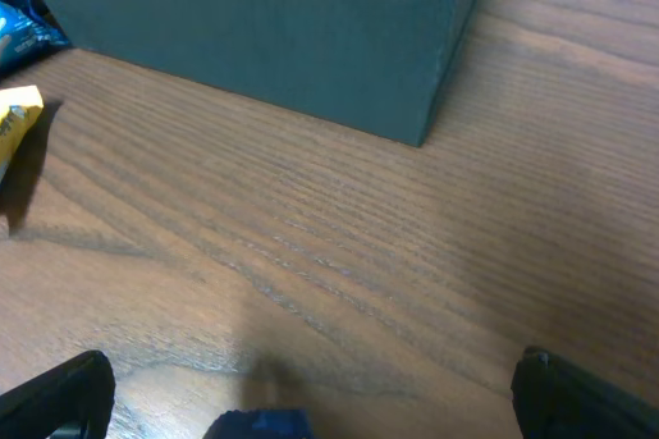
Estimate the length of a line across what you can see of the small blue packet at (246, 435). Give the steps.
Actual size ≈ 3.1 cm
Edges: (206, 435), (311, 435)
Size in the image = 311 − 206 = 105 px
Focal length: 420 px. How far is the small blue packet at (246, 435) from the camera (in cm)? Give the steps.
Depth = focal length × actual size ÷ size in the image = 420 × 3.1 ÷ 105 = 12.4 cm
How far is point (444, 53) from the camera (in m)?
0.143
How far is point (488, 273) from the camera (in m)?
0.158
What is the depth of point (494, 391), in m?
0.138
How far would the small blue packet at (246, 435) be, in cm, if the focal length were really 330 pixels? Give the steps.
Depth = focal length × actual size ÷ size in the image = 330 × 3.1 ÷ 105 = 9.7 cm
